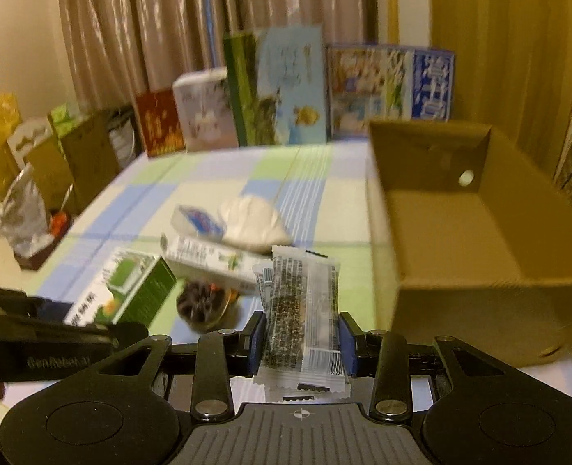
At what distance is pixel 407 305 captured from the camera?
184 millimetres

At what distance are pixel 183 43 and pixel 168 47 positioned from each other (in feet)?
0.30

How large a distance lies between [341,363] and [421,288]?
0.270ft

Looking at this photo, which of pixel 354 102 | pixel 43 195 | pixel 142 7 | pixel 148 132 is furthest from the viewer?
pixel 142 7

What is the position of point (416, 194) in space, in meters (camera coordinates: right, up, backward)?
(0.220, 0.067, -0.484)

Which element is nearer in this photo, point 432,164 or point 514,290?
point 514,290

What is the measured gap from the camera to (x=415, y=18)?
64.2 centimetres

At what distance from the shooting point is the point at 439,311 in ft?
0.60

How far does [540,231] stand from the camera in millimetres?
275

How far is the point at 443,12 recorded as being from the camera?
20.52 inches

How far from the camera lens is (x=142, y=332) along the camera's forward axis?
184mm

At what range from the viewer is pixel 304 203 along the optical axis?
50.0cm

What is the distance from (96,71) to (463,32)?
1.94 meters

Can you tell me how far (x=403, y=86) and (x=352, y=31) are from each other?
3.076ft

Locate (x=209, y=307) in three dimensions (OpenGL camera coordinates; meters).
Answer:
(-0.080, -0.076, -0.305)

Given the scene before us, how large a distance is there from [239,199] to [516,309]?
0.36 m

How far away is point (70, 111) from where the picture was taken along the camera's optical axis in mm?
1147

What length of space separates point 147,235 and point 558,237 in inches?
22.85

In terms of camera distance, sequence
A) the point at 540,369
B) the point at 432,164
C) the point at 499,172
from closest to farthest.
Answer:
1. the point at 540,369
2. the point at 499,172
3. the point at 432,164

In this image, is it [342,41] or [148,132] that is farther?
[342,41]

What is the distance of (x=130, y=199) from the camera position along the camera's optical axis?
0.58 meters

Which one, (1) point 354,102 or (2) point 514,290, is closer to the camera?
(2) point 514,290

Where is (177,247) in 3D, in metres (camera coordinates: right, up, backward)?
(-0.131, -0.017, -0.357)
